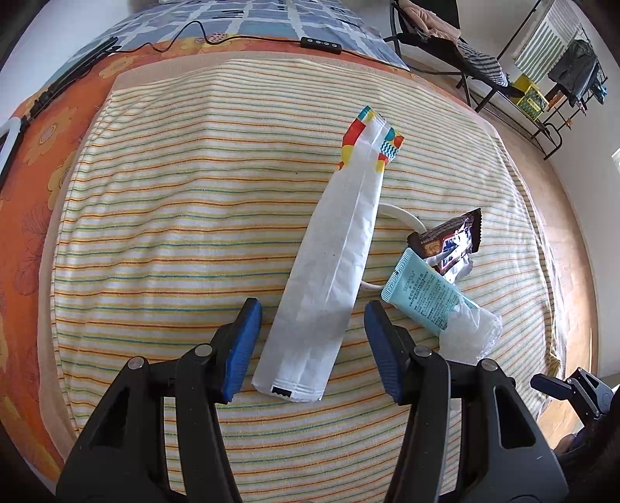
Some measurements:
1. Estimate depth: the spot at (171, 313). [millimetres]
108
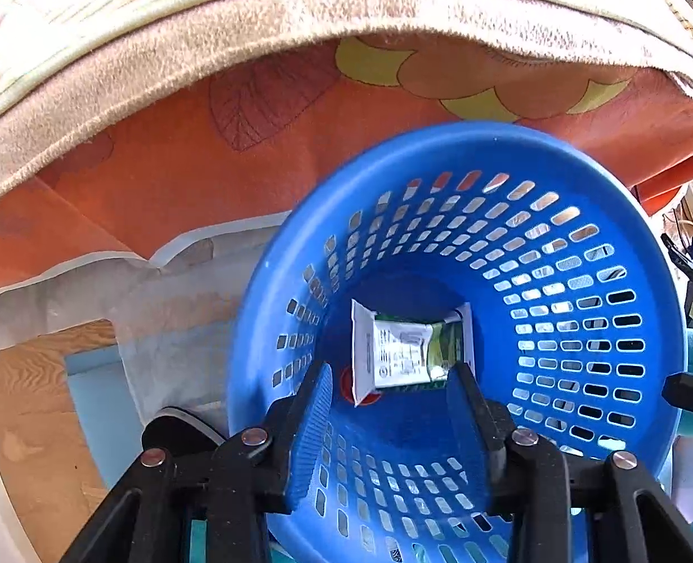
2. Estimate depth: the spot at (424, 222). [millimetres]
239
